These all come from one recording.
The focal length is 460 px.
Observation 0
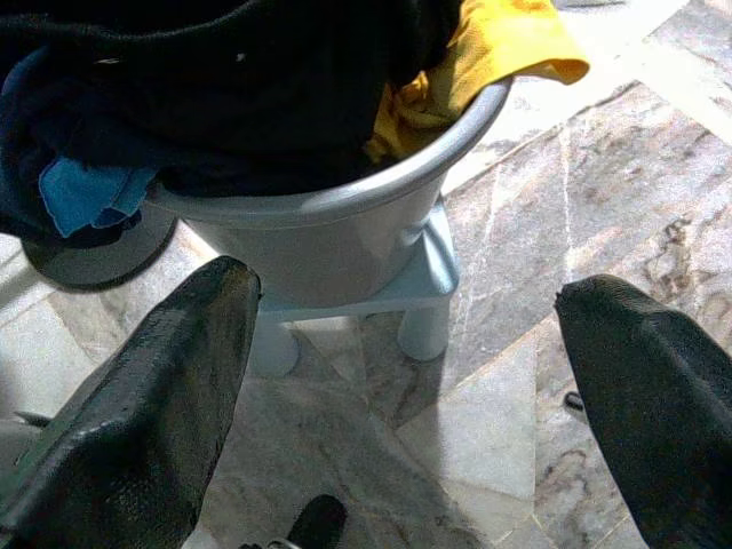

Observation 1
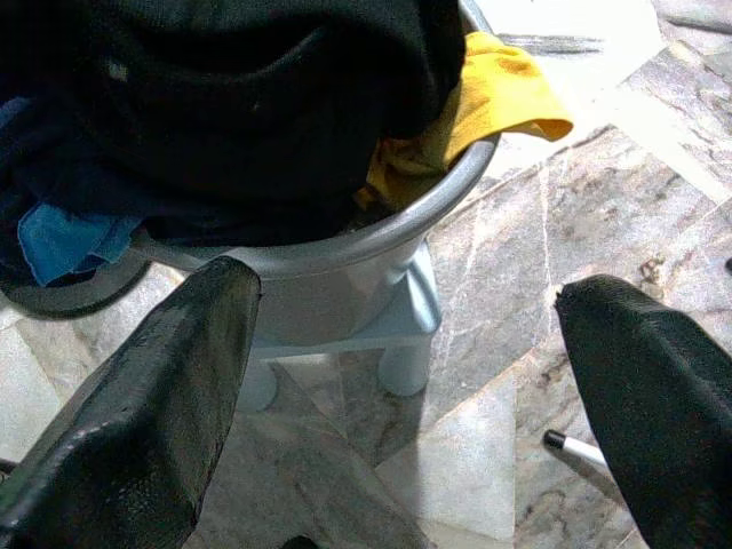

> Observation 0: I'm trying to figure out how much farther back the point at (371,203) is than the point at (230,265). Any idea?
16.2 centimetres
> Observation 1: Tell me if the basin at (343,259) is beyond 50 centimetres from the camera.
nope
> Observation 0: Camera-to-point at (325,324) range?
82.7 centimetres
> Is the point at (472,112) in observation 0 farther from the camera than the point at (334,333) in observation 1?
nope
